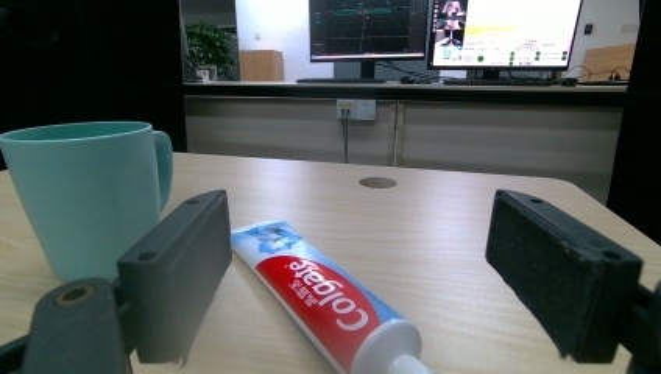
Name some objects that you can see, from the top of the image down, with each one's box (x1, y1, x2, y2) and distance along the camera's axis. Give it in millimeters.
computer monitor: [309, 0, 427, 78]; 1675 mm
computer monitor: [427, 0, 581, 78]; 1463 mm
green potted plant: [186, 20, 235, 79]; 2112 mm
white power socket: [619, 23, 639, 33]; 2817 mm
brown cardboard box: [239, 50, 284, 81]; 2483 mm
white power socket: [337, 100, 376, 120]; 1403 mm
teal mug: [0, 122, 173, 282]; 206 mm
red Colgate toothpaste tube: [231, 221, 433, 374]; 142 mm

